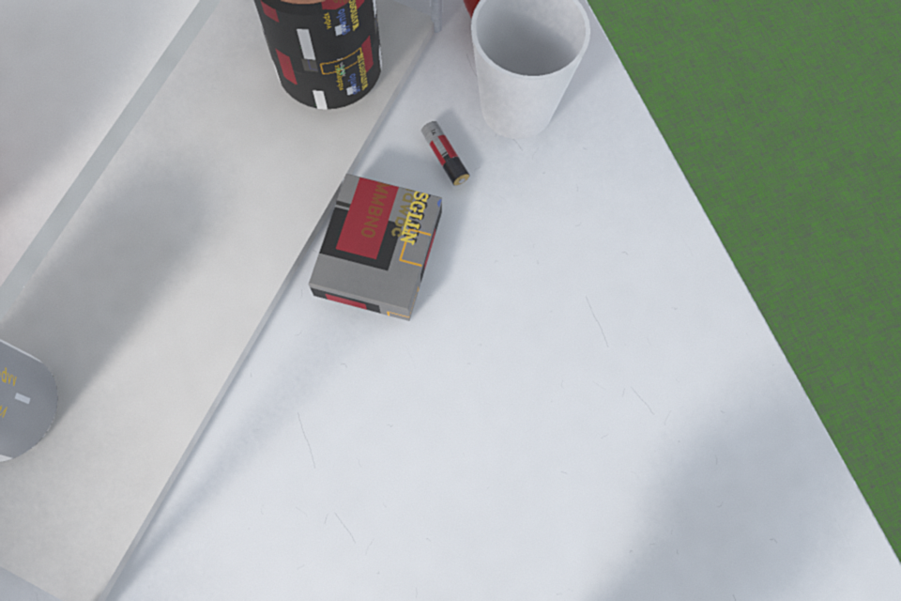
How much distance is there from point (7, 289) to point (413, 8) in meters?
0.43

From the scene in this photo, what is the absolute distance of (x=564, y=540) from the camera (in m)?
0.53

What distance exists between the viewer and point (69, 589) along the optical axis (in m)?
0.51

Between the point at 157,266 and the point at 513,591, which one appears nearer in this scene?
the point at 513,591

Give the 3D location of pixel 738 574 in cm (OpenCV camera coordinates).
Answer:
(18.5, 17.6, 52.8)

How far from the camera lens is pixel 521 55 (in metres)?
0.61

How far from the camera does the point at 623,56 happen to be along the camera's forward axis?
61.04 inches

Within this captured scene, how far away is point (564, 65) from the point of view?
58.6cm

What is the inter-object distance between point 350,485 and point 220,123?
11.11 inches

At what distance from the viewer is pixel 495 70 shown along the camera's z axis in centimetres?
53.1

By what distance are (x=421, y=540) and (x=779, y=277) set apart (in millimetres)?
1081

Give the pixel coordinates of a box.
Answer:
(376, 247)

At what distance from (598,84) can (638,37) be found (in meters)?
1.01

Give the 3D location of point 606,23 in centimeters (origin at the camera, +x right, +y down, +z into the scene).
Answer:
(29.9, -53.0, 157.2)

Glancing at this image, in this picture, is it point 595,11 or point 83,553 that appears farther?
point 595,11

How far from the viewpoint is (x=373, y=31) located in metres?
0.56

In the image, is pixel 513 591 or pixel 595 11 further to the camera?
pixel 595 11

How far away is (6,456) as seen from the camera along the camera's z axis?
0.52m
